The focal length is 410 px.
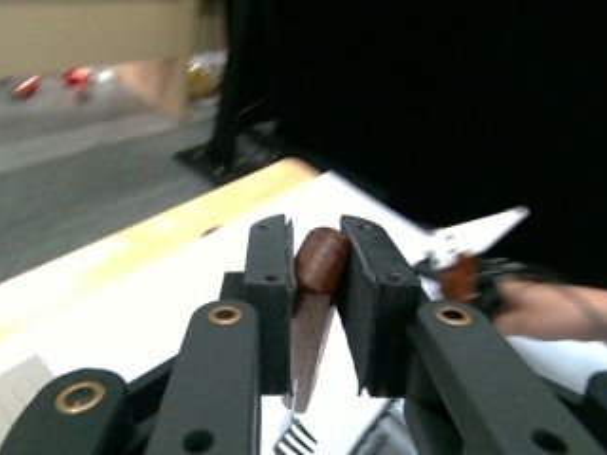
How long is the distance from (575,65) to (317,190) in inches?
23.65

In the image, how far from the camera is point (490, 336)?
0.219 feet

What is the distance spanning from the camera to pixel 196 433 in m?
0.047

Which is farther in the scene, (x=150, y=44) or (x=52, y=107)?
(x=52, y=107)

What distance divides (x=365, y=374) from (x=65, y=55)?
5.745 feet

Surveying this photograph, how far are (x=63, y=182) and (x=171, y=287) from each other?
1346 millimetres

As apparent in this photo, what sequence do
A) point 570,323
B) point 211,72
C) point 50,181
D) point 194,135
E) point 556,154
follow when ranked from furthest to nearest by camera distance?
point 211,72, point 194,135, point 50,181, point 556,154, point 570,323

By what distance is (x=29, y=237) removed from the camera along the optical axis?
4.182ft

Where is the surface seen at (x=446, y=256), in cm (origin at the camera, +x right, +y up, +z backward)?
(14.0, -2.9, -41.5)

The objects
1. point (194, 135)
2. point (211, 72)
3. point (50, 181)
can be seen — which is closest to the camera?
point (50, 181)

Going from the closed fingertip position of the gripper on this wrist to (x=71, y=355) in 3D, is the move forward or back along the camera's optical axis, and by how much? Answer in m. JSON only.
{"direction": "forward", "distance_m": 0.237}

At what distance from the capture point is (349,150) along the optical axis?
145.3 cm

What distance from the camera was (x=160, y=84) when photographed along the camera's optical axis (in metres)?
2.030

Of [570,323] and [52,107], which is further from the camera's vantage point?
[52,107]

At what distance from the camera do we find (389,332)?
0.080 meters

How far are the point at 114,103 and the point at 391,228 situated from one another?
1.902 m

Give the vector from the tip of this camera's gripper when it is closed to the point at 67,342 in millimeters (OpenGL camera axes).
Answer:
(-217, -97, -246)

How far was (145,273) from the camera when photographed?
1.449ft

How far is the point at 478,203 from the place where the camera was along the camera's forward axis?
1.086m

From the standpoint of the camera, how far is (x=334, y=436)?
14.37 inches

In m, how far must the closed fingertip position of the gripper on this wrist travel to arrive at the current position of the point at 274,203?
0.484

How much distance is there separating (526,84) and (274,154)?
118.8cm

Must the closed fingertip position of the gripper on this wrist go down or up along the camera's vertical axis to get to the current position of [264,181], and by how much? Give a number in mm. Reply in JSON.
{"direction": "up", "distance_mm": 83}

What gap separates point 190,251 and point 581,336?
1.338 feet

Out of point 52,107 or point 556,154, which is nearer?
point 556,154

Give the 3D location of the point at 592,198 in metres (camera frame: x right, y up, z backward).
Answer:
(0.613, 0.063, -0.911)

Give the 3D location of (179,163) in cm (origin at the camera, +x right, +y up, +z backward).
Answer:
(-55.1, 28.1, -179.0)
